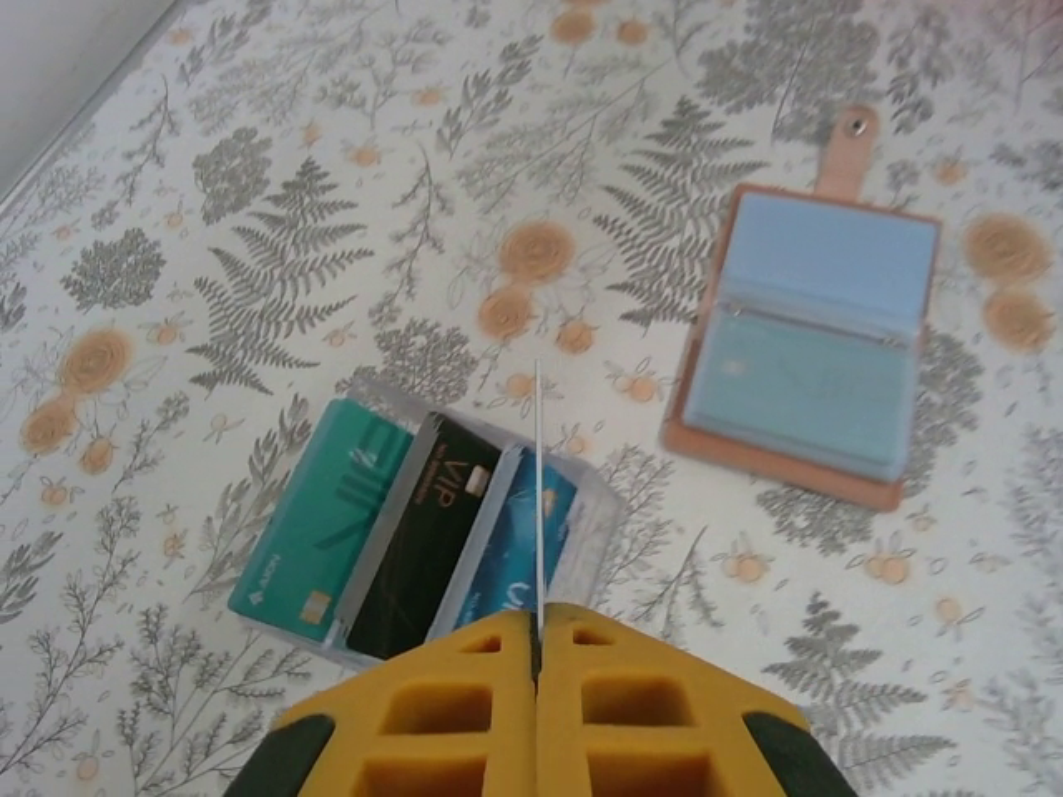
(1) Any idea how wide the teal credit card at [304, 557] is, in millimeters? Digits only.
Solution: 36
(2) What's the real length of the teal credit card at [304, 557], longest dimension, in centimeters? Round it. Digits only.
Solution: 9
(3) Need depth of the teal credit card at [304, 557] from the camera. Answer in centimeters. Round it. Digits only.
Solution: 24
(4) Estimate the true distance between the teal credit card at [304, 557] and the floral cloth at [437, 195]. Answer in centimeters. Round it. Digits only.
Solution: 23
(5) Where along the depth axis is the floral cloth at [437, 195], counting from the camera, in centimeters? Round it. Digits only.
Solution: 38
